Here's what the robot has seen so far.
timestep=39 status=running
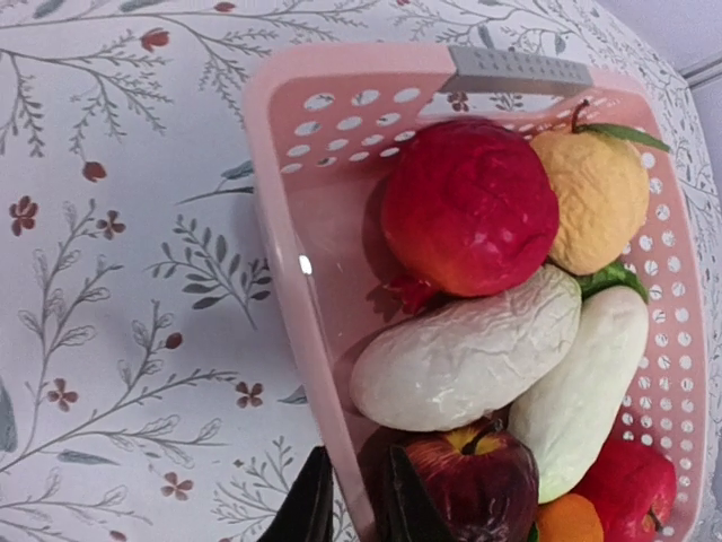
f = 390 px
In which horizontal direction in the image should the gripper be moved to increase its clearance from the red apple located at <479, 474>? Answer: left
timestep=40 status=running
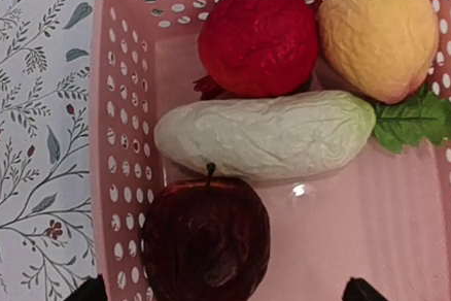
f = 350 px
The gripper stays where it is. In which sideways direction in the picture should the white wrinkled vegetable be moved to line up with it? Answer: left
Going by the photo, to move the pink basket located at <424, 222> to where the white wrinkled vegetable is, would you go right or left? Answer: left
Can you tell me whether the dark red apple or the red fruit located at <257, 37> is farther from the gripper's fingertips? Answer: the red fruit
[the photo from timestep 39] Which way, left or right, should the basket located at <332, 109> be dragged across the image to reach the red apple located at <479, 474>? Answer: right
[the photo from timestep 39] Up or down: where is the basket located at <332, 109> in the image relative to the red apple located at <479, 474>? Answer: up
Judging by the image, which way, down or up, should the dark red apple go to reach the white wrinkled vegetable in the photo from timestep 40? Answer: up
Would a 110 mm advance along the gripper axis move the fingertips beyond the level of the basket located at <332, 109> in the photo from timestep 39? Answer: yep
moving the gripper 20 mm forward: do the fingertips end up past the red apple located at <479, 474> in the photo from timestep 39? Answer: yep
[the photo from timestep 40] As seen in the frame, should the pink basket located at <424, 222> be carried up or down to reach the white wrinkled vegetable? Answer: up
